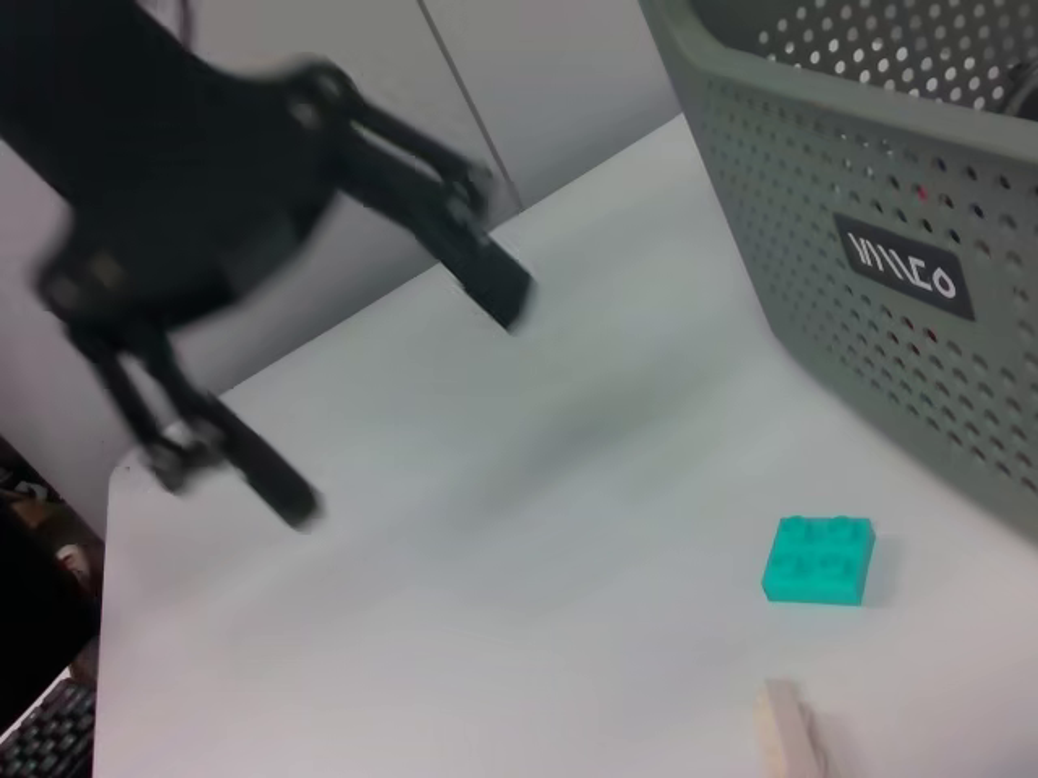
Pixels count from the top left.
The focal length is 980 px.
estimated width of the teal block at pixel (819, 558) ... 3.2 cm.
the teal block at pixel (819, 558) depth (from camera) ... 33.5 cm.
